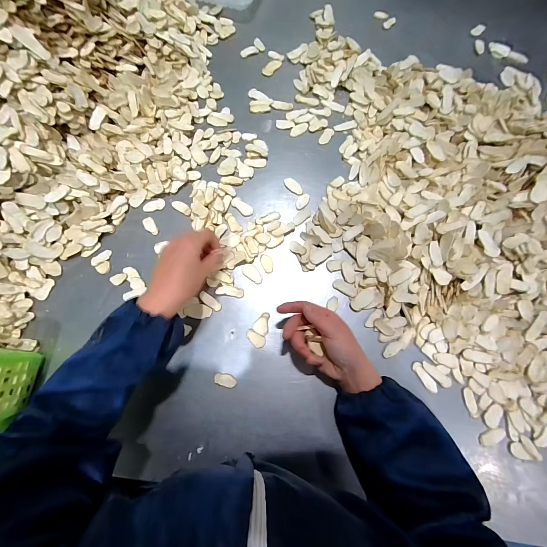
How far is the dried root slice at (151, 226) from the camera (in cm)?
47.6
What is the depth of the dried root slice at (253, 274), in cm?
44.8
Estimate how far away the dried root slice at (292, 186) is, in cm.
49.2
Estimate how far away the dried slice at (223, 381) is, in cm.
41.0
